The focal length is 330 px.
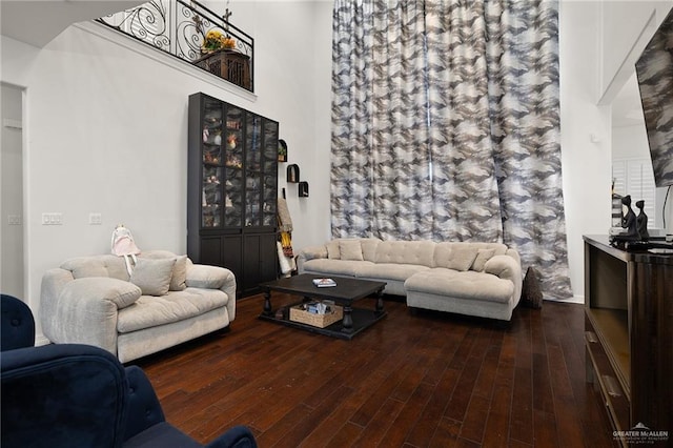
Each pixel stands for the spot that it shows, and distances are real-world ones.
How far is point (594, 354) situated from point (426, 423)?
118cm

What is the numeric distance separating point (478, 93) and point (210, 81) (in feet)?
12.5

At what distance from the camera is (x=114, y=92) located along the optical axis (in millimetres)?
3381

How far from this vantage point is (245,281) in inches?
180

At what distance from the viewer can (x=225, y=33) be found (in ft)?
16.2

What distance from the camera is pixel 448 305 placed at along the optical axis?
3605 mm

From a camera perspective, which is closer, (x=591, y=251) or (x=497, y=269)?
(x=591, y=251)

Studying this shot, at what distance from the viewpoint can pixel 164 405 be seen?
1950mm

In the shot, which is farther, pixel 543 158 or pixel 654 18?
pixel 543 158

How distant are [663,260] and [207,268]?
3230 mm

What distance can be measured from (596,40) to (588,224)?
2.36 m

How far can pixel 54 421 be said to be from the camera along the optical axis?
467 mm

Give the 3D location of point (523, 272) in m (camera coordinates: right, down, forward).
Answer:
(2.59, 0.68, 4.53)

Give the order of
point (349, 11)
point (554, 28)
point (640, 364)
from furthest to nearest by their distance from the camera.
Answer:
point (349, 11)
point (554, 28)
point (640, 364)

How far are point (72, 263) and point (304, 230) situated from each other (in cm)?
384

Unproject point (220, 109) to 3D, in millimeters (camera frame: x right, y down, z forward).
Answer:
(-1485, -1458, 4168)

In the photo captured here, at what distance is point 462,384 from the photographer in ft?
7.38

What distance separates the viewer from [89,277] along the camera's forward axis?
2801mm

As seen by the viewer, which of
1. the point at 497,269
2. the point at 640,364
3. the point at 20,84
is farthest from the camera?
the point at 497,269

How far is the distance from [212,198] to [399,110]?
3.32 metres

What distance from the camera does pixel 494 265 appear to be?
3707mm

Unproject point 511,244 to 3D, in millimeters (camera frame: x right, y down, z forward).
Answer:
(2488, 291, 4637)

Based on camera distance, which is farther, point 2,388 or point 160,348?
point 160,348
